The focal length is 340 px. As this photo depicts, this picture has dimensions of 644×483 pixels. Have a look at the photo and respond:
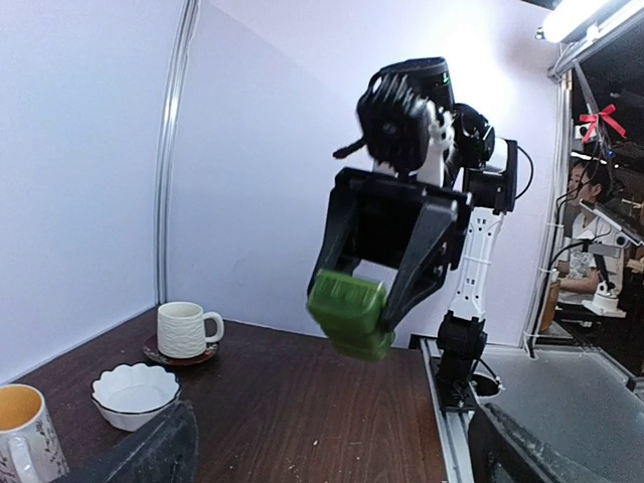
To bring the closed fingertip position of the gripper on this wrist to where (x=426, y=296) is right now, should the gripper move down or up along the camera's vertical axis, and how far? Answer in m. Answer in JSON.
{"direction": "up", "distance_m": 0.023}

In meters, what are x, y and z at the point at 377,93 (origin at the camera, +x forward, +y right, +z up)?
(0.163, 0.024, 0.083)

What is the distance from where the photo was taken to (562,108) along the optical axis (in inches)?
25.55

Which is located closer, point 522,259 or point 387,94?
point 387,94

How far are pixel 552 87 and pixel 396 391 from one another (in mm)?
803

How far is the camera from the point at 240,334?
2.460 ft

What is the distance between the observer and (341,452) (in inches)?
16.03

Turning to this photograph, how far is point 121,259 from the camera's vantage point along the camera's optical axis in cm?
72.5

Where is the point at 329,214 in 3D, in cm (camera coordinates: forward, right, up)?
(22.3, -0.1, 2.4)

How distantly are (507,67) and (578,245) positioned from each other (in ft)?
1.542

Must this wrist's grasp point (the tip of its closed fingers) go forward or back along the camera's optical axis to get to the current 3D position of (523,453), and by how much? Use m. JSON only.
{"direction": "back", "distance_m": 0.031}

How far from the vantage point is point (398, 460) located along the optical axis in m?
0.394

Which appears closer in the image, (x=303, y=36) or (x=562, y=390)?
(x=562, y=390)

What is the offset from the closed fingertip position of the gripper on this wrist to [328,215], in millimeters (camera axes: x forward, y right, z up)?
(129, -3, 77)

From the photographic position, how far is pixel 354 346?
194 mm

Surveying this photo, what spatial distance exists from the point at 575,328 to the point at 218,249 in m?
1.203

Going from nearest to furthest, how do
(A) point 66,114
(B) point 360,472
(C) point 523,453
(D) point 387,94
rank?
(C) point 523,453 < (D) point 387,94 < (B) point 360,472 < (A) point 66,114

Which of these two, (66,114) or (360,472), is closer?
(360,472)

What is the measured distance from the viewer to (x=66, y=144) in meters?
0.511

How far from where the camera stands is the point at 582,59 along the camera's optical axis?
0.503 m

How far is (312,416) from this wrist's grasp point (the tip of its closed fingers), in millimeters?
442

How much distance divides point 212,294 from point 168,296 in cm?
15.8

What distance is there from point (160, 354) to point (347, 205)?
21.45 inches

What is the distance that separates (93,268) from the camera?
62.8 centimetres

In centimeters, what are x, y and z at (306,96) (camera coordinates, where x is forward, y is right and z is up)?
(77.4, -6.1, 38.3)

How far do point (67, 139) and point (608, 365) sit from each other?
4.453ft

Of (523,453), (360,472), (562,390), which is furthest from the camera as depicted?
(562,390)
